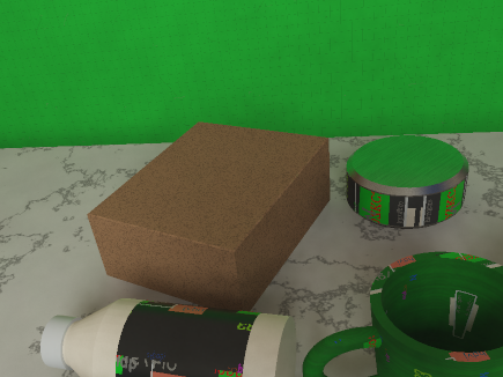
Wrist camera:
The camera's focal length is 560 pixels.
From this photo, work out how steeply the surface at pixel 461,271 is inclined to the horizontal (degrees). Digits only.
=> 85
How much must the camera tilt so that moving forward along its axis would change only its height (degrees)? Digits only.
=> 58
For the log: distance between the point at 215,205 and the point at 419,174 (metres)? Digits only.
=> 0.149
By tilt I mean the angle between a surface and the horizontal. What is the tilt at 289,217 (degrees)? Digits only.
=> 90
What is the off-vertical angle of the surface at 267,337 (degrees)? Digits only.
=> 85
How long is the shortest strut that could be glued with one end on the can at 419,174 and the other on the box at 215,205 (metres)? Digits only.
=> 0.012
